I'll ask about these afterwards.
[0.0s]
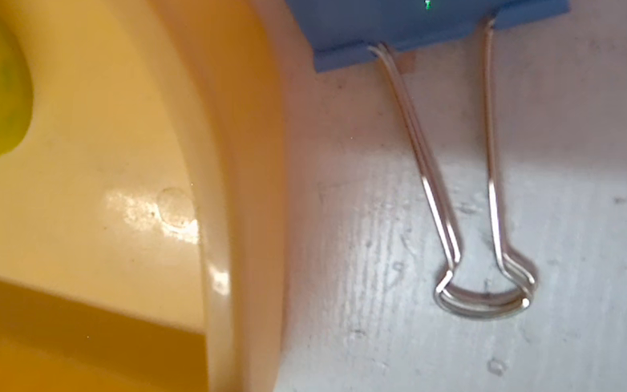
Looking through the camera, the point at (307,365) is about 166 mm away.
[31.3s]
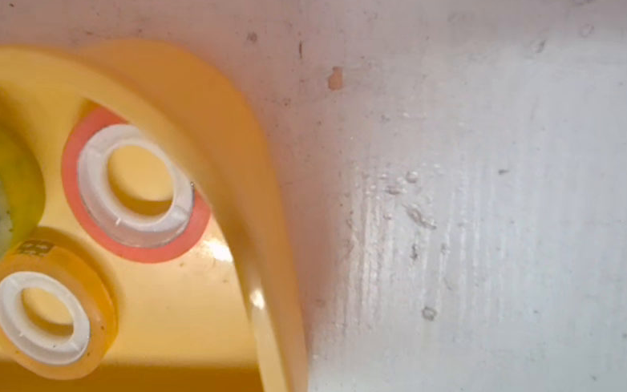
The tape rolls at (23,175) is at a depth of 170 mm.
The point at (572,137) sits 152 mm from the camera.
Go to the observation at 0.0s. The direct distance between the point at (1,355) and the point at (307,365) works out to 113 mm.
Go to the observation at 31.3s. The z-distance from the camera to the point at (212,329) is 197 mm.
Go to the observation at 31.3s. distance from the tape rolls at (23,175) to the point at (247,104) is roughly 80 mm
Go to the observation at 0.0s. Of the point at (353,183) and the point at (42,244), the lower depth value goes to the point at (353,183).
